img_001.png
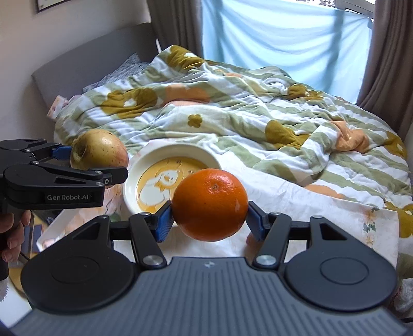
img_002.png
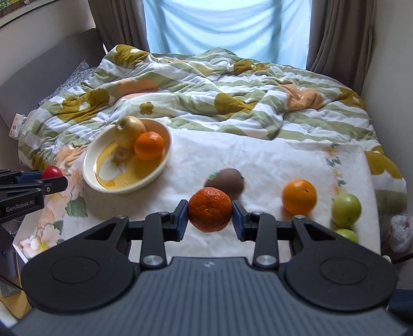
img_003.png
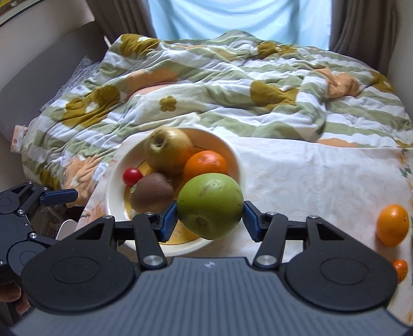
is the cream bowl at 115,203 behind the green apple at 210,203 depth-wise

yes

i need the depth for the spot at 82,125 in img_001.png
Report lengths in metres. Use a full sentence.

The depth of the spot at 82,125 in img_001.png is 0.833 m.

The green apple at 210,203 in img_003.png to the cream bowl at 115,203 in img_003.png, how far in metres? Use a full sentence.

Taking depth into account, the green apple at 210,203 in img_003.png and the cream bowl at 115,203 in img_003.png are 0.188 m apart.

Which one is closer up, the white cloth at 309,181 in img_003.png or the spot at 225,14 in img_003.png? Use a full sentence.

Weighing the white cloth at 309,181 in img_003.png against the spot at 225,14 in img_003.png for camera distance, the nearer is the white cloth at 309,181 in img_003.png.

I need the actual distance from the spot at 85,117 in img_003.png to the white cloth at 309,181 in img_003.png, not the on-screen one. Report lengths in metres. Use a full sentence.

distance from the spot at 85,117 in img_003.png to the white cloth at 309,181 in img_003.png is roughly 0.888 m

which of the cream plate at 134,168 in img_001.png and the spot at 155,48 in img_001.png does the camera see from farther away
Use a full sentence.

Between the cream plate at 134,168 in img_001.png and the spot at 155,48 in img_001.png, the one lying at greater depth is the spot at 155,48 in img_001.png.

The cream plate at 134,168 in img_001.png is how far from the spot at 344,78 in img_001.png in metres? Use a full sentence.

distance from the spot at 344,78 in img_001.png to the cream plate at 134,168 in img_001.png is roughly 1.450 m

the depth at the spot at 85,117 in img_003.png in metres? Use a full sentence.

The camera is separated from the spot at 85,117 in img_003.png by 0.737 m.

